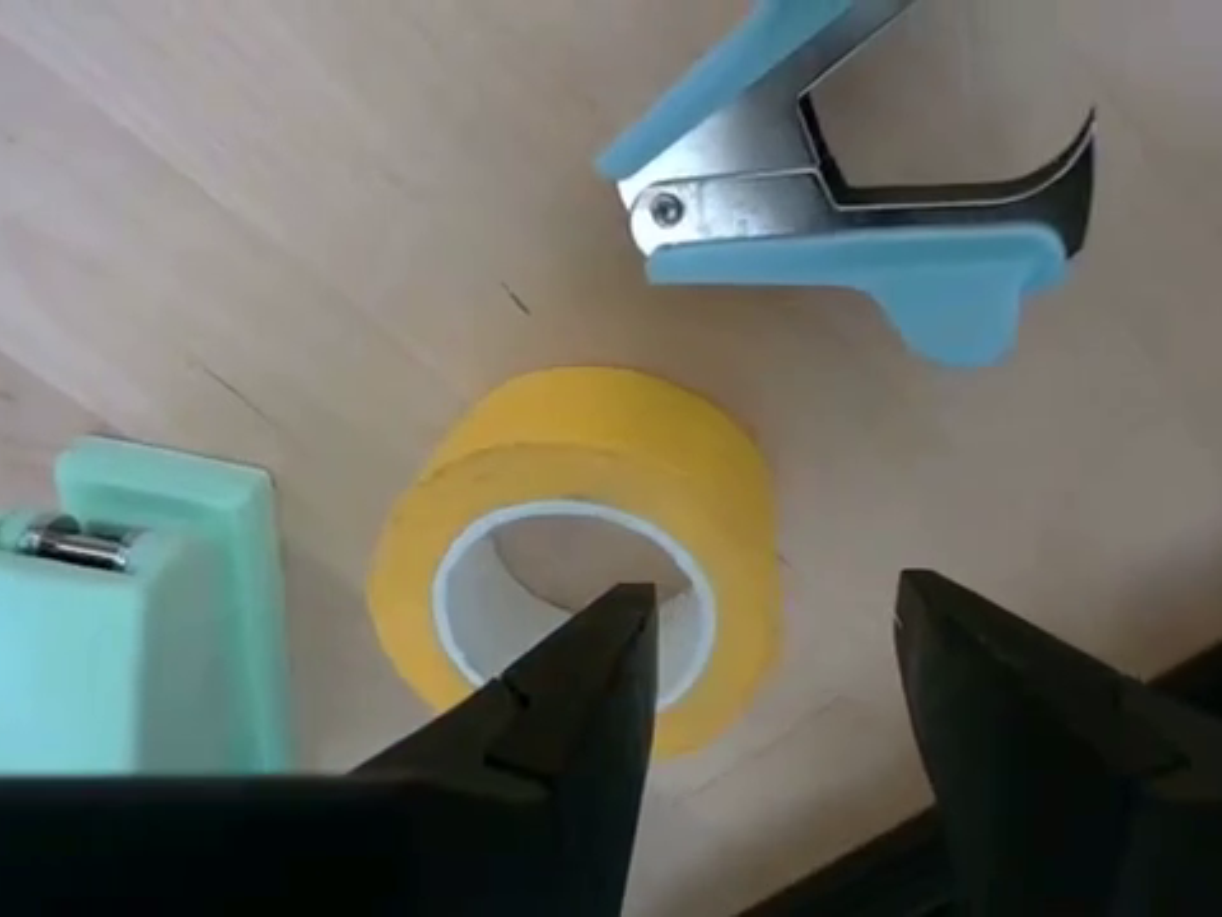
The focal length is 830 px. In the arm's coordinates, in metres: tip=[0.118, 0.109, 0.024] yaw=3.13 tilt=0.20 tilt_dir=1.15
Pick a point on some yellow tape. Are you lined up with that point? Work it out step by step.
Yellow tape: pixel (579, 554)
Spot straight below the gripper: (773, 546)
Gap right in the image ≈ -0.034 m
Gap up in the image ≈ -0.017 m
Image right, in the arm's axes = (cos(yaw), sin(yaw)) = (cos(3.13), sin(3.13)) = (-1.000, 0.012)
Image up, in the arm's axes = (-sin(yaw), cos(yaw)) = (-0.012, -1.000)
Move = gap right · image right + gap up · image up = -0.034 · (-1.000, 0.012) + (-0.017) · (-0.012, -1.000) = (0.034, 0.017) m
Target = tip + move = (0.118, 0.109) + (0.034, 0.017) = (0.152, 0.126) m
Distance to move = √(0.034² + 0.017²) = 0.038 m
Lined up (within 0.02 m)? 0.038 ≥ 0.02, so no
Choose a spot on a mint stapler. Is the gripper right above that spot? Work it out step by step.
Mint stapler: pixel (113, 604)
Spot straight below the gripper: (773, 546)
Gap right in the image ≈ -0.096 m
Gap up in the image ≈ -0.006 m
Image right, in the arm's axes = (cos(yaw), sin(yaw)) = (cos(3.13), sin(3.13)) = (-1.000, 0.012)
Image up, in the arm's axes = (-sin(yaw), cos(yaw)) = (-0.012, -1.000)
Move = gap right · image right + gap up · image up = -0.096 · (-1.000, 0.012) + (-0.006) · (-0.012, -1.000) = (0.096, 0.005) m
Target = tip + move = (0.118, 0.109) + (0.096, 0.005) = (0.214, 0.114) m
Distance to move = √(0.096² + 0.005²) = 0.096 m
Lined up (within 0.02 m)? 0.096 ≥ 0.02, so no
